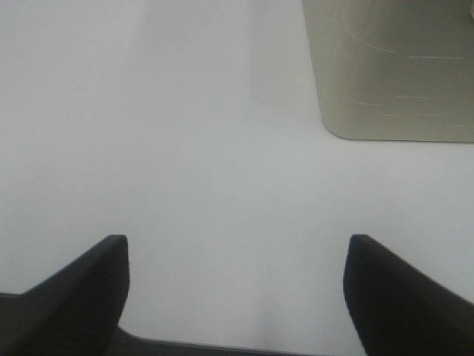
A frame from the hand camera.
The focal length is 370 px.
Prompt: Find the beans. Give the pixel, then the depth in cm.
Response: not visible

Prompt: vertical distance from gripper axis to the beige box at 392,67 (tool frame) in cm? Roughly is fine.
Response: 3 centimetres up

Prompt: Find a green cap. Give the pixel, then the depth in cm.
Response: not in this picture

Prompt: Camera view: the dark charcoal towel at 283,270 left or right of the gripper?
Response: not in frame

